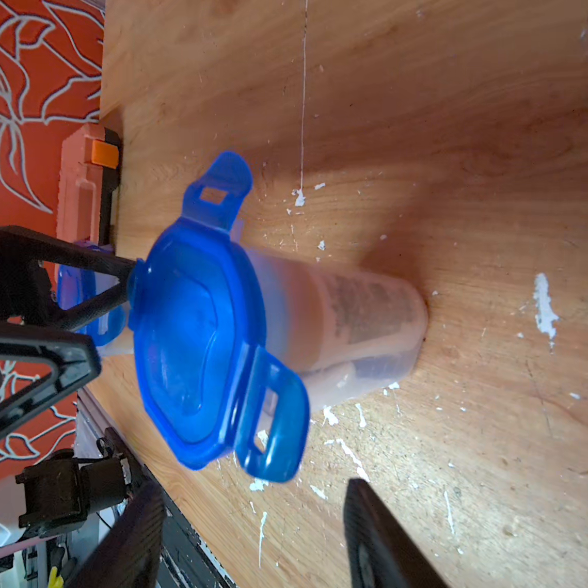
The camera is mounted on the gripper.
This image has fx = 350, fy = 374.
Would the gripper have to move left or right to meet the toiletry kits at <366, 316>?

right

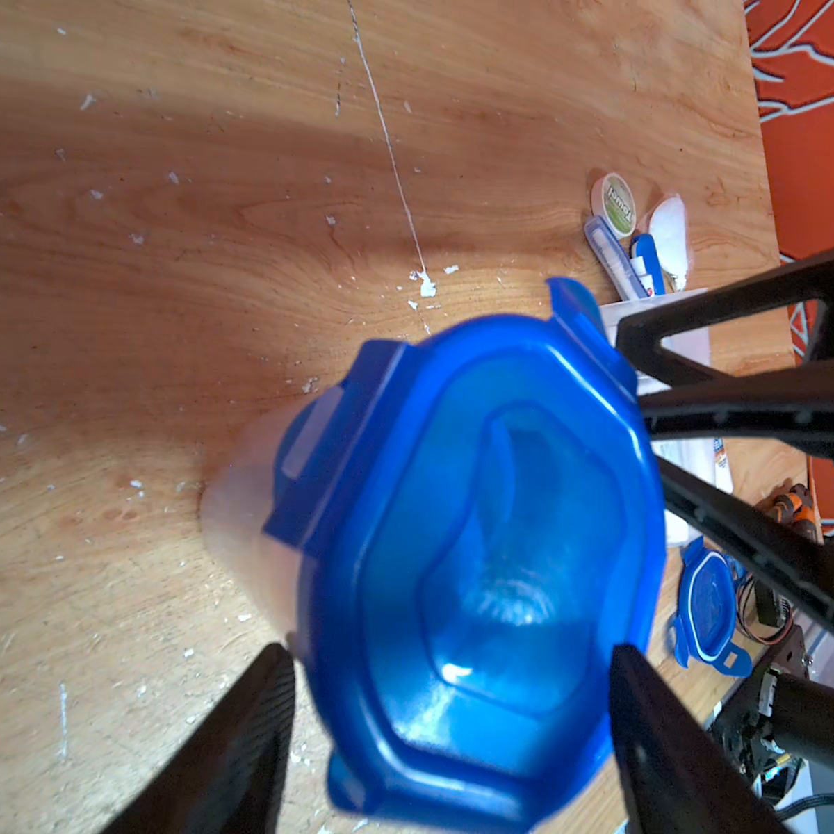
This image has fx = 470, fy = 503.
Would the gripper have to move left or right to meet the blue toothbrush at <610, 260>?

right

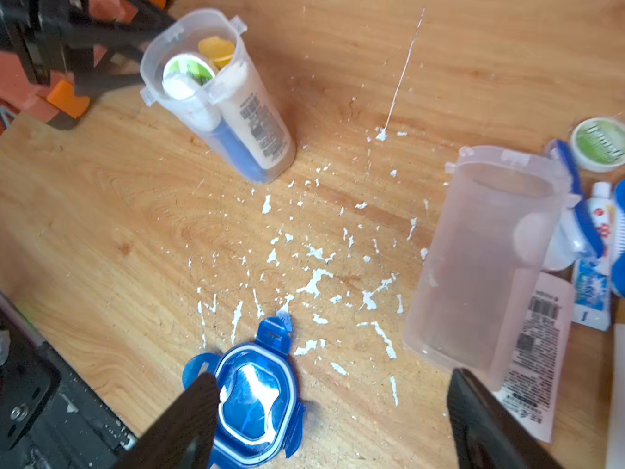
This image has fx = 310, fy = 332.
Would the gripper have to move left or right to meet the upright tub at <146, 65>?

left

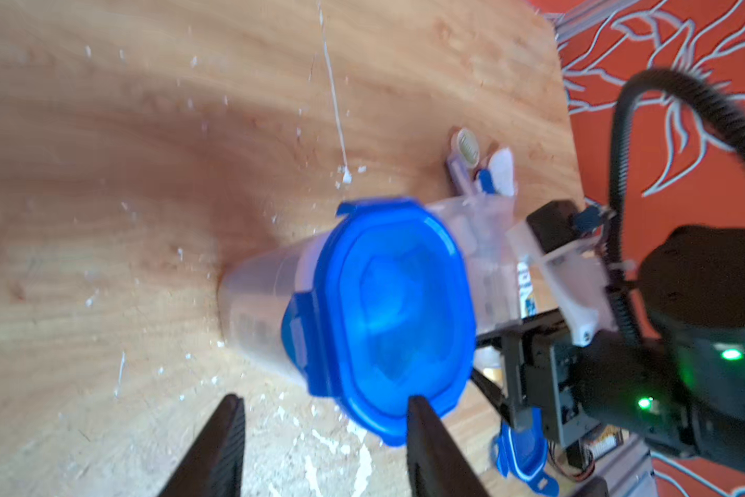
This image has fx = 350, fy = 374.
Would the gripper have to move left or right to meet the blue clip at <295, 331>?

left

